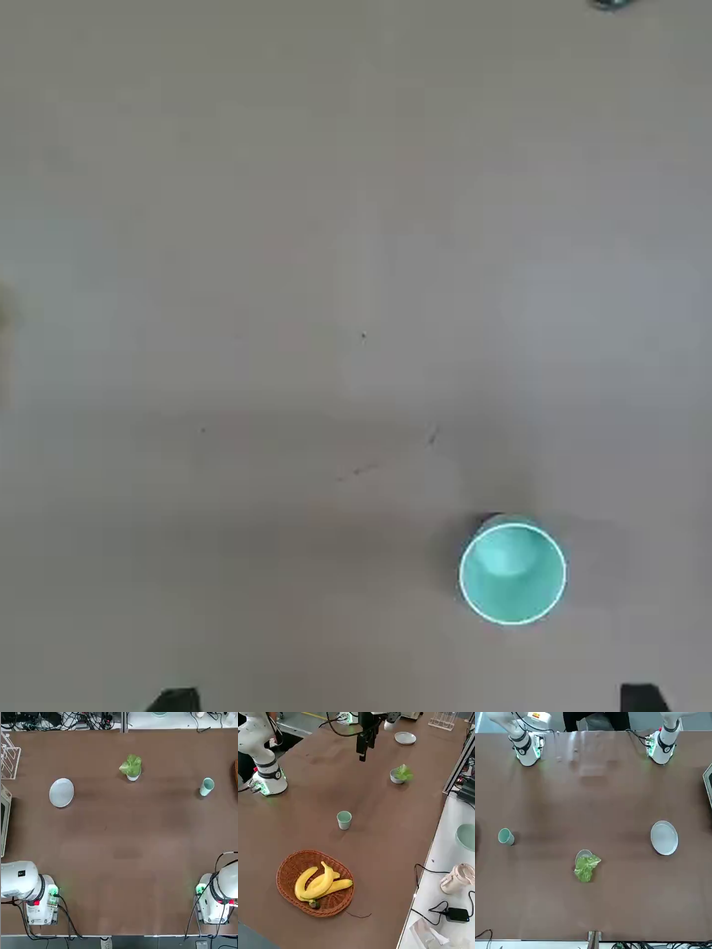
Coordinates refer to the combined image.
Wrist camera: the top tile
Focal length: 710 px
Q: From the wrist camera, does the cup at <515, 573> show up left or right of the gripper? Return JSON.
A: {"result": "right"}
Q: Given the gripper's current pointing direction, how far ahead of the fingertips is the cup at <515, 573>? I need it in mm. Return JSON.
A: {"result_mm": 421}
